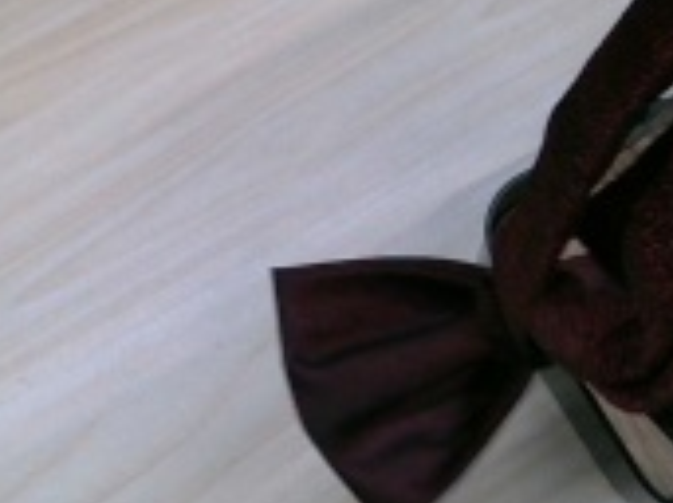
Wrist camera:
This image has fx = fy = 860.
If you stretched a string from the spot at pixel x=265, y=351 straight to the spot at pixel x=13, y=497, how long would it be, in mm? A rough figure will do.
88
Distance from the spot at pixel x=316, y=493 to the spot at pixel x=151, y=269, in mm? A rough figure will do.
86
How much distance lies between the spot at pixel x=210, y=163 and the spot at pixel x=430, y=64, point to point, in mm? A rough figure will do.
79
